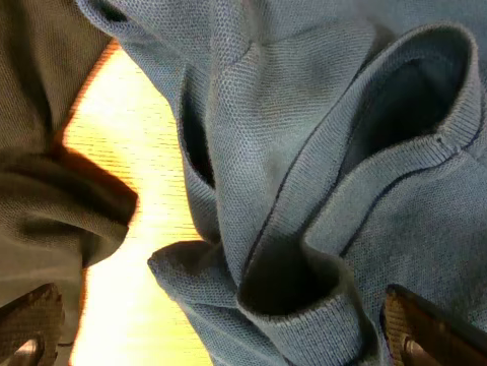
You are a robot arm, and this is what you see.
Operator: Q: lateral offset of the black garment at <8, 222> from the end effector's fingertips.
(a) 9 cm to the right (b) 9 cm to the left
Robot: b
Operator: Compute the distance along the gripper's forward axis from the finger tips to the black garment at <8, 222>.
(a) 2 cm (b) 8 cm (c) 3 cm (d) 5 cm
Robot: d
